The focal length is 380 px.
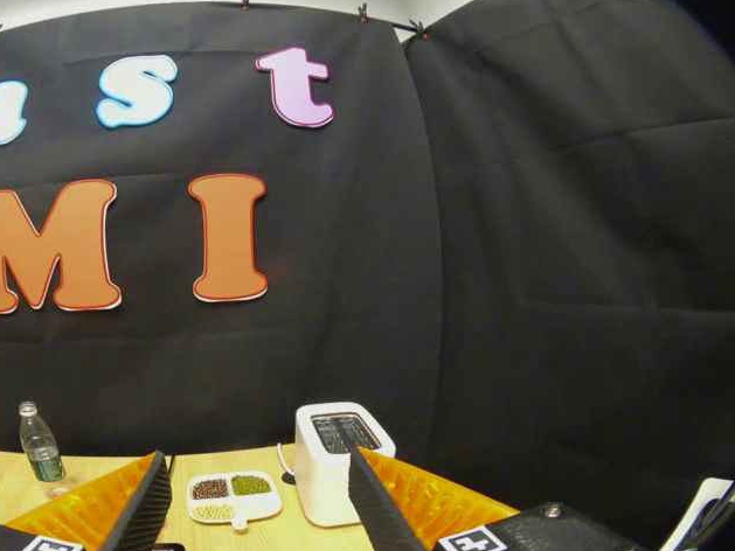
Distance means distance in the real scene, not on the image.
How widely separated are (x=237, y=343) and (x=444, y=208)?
0.675m

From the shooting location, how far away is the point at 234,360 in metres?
0.780

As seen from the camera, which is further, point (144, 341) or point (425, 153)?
point (425, 153)

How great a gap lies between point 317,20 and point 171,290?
3.366ft

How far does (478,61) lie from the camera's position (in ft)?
2.972

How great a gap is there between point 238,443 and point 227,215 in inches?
24.43

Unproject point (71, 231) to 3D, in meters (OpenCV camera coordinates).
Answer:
(-0.604, -0.118, 0.595)

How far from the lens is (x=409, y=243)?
971mm

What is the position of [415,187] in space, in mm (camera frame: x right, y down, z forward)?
(141, -267, 990)

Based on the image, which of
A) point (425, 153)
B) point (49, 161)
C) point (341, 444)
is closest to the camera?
point (341, 444)

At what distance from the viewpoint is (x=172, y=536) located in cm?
38.1

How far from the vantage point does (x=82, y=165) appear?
0.606 m

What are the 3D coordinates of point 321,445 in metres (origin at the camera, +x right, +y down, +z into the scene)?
(-0.050, 0.269, 0.474)

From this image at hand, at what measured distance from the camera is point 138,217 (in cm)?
67.3

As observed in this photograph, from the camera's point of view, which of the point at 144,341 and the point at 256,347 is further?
the point at 256,347

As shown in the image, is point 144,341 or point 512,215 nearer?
point 144,341

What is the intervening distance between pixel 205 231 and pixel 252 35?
0.673 m

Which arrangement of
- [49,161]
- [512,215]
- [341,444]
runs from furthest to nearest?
[512,215]
[49,161]
[341,444]

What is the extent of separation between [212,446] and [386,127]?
1.049 meters

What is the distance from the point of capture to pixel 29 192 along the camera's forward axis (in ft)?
1.775

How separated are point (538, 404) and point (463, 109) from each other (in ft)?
2.890

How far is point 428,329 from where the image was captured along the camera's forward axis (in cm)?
98.8

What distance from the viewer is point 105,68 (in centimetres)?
61.9
